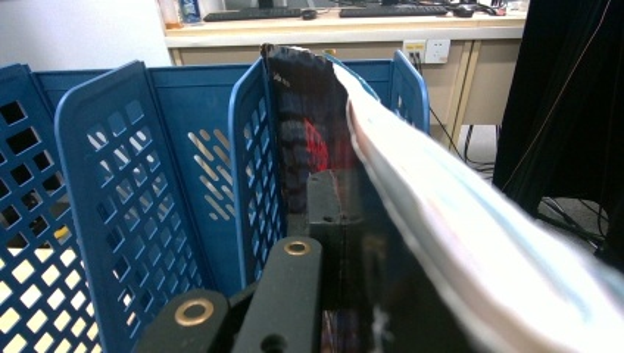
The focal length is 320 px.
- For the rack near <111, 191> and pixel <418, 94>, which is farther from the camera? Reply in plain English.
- That would be the rack near <111, 191>.
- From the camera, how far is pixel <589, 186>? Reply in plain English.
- The depth is 113 centimeters.
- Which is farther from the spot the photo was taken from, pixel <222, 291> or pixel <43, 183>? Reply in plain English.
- Pixel <222, 291>, I'd say.
